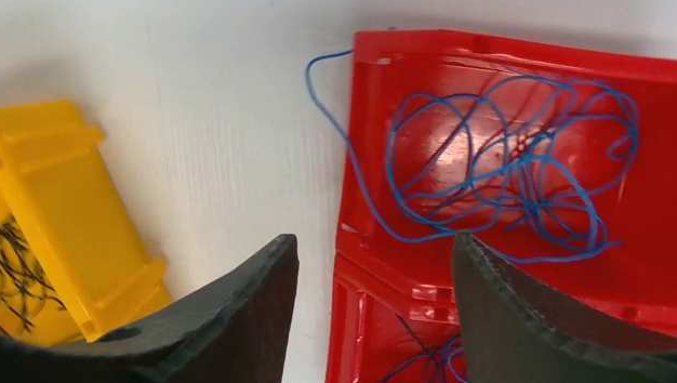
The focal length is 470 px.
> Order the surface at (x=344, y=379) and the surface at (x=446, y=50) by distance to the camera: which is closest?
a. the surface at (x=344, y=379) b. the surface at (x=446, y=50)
b
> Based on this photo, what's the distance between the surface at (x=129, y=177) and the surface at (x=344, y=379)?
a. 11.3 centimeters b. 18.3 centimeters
b
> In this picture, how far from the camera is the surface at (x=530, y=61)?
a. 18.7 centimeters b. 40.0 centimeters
a
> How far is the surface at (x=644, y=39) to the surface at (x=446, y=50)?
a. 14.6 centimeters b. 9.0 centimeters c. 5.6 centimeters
a
